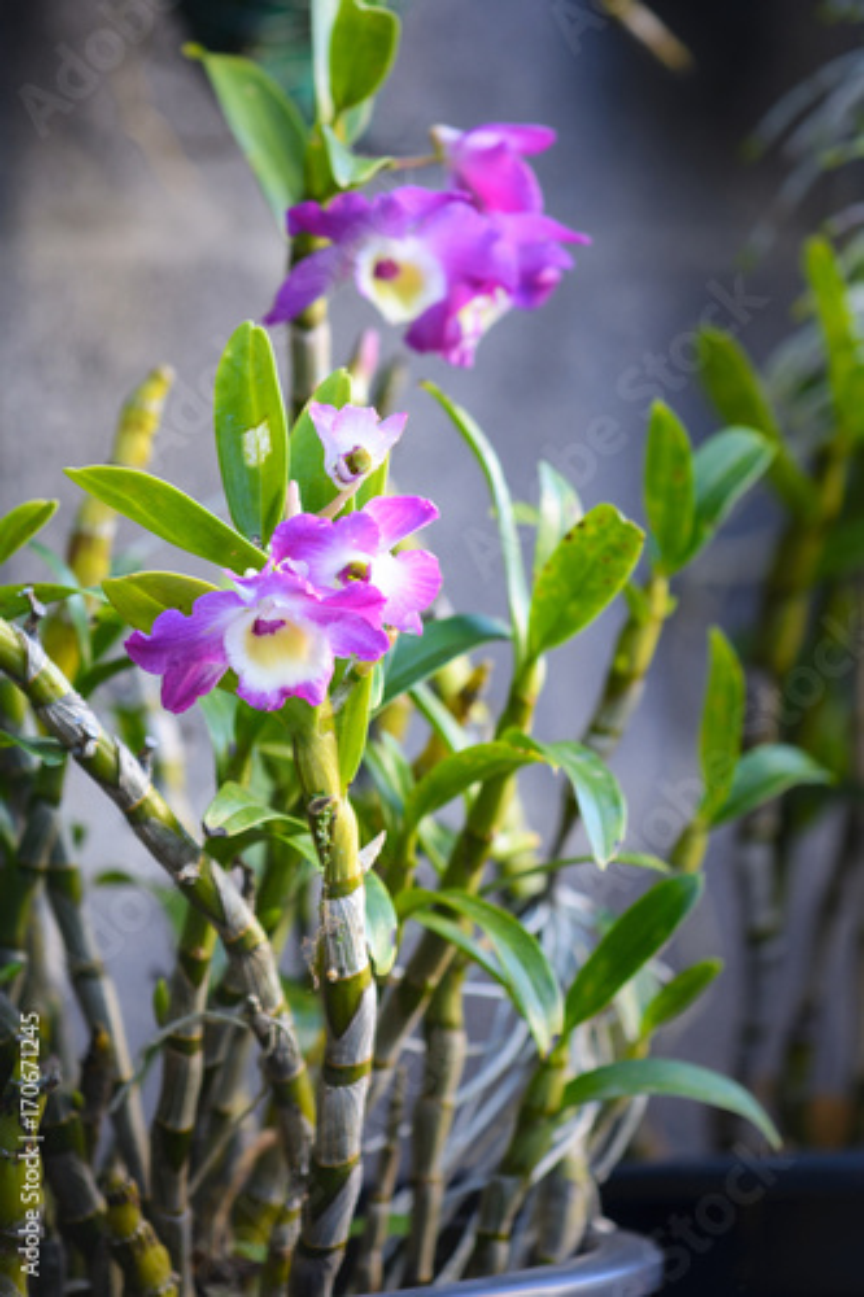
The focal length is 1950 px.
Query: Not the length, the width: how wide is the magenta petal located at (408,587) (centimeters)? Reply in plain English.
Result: In reality, the magenta petal located at (408,587) is 1.8 cm wide.
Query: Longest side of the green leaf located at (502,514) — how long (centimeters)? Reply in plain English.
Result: In real life, the green leaf located at (502,514) is about 7.8 cm long.
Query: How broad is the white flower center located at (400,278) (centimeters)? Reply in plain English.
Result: The span of the white flower center located at (400,278) from edge to edge is 2.5 cm.
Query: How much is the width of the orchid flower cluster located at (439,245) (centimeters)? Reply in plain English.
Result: The estimated width of the orchid flower cluster located at (439,245) is 7.8 cm.
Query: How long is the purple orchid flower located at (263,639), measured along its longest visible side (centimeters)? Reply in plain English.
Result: The span of the purple orchid flower located at (263,639) along its longest direction is 5.6 cm.
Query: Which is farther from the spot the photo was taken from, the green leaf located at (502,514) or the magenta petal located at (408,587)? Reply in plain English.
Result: For the green leaf located at (502,514) versus the magenta petal located at (408,587), the deeper object is the green leaf.
